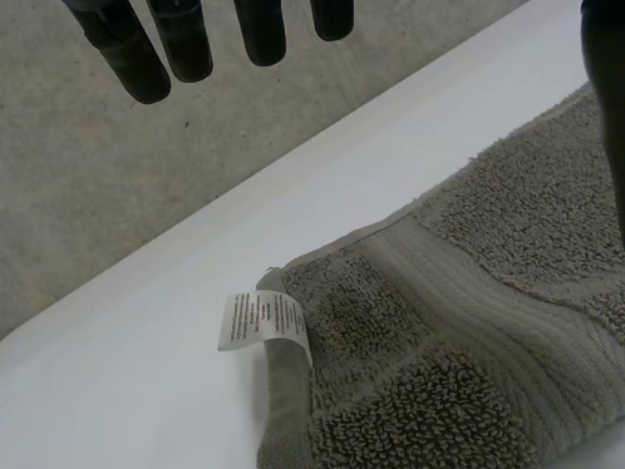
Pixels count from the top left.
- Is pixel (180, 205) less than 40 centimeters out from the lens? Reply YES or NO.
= NO.
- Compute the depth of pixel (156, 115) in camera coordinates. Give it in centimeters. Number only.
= 60.6
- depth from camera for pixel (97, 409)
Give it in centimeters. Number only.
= 32.4
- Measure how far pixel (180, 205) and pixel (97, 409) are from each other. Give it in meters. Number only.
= 0.352
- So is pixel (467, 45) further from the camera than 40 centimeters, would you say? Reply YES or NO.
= YES.
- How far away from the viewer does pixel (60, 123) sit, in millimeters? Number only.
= 580
